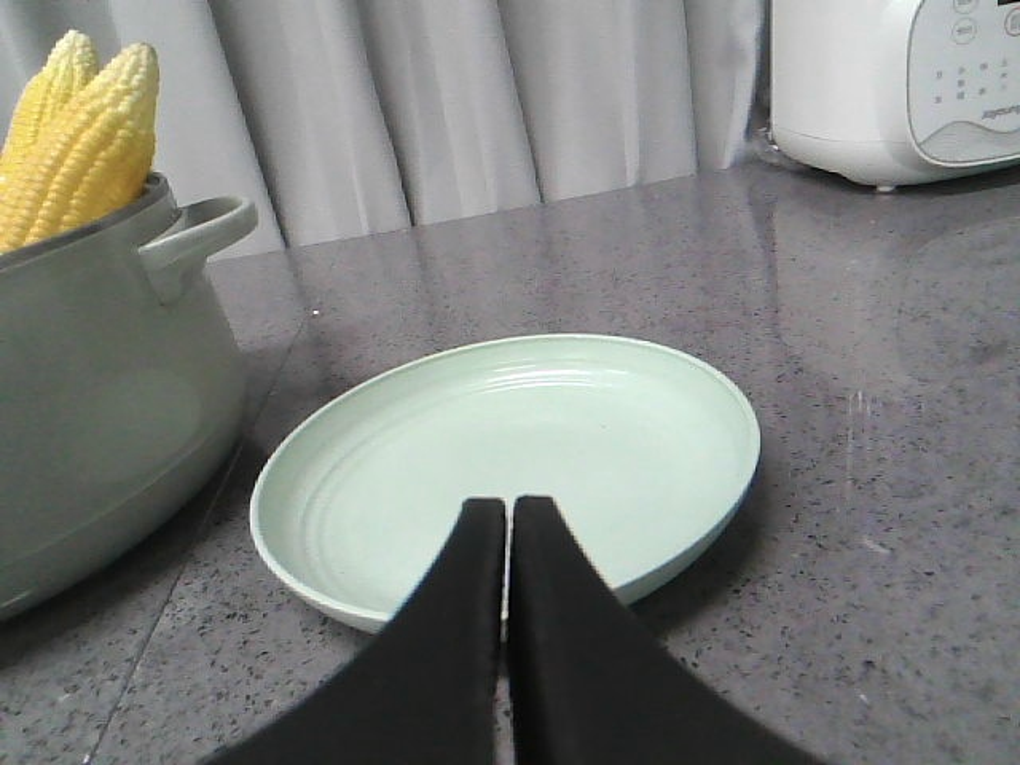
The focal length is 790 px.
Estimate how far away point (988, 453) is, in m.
0.306
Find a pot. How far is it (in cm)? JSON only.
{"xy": [121, 378], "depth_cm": 30.5}
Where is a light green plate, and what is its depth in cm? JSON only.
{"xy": [622, 429], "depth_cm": 34.9}
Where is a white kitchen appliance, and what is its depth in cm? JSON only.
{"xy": [898, 91], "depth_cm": 55.0}
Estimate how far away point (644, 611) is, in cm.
26.0
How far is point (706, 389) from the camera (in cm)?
33.4
